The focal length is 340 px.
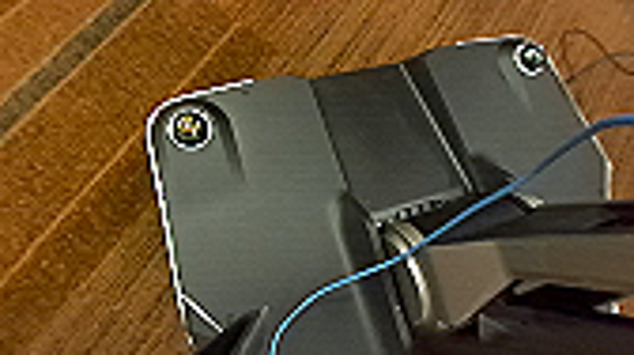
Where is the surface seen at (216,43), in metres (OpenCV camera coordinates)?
(-0.172, -0.231, 0.589)

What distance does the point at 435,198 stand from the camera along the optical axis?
0.485 m

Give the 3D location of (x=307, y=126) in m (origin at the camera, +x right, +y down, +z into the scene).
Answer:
(-0.013, -0.069, 0.465)

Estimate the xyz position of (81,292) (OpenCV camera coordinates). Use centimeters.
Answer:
(-35.3, 17.2, 51.2)

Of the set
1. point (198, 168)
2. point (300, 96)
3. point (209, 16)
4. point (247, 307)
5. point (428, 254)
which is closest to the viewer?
point (428, 254)

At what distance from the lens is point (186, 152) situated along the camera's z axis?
42.8 centimetres

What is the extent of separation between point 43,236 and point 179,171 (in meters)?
0.301

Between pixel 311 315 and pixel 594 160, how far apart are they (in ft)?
1.657

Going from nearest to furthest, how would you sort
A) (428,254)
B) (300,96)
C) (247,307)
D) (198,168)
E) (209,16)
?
(428,254), (247,307), (198,168), (300,96), (209,16)

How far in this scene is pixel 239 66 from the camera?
537 millimetres

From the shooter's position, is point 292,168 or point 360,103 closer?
point 292,168

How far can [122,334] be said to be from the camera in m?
0.489

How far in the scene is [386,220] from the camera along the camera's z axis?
43.6cm

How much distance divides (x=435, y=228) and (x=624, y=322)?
15.4cm

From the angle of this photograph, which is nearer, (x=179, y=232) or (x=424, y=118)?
(x=179, y=232)

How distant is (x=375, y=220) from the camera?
421mm

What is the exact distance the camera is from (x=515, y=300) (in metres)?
0.288

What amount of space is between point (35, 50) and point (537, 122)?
894 mm

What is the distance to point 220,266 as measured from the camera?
1.296 ft

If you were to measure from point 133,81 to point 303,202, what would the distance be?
37.0 centimetres

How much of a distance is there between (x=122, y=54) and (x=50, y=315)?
0.459 meters

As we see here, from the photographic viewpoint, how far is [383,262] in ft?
1.241

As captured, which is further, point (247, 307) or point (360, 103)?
point (360, 103)
